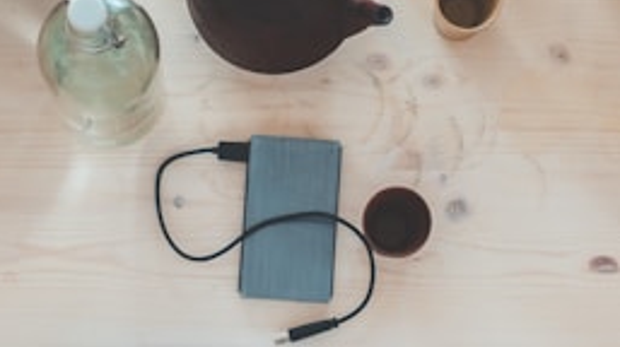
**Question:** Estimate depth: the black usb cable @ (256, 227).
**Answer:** Roughly 1.34 metres from the viewpoint.

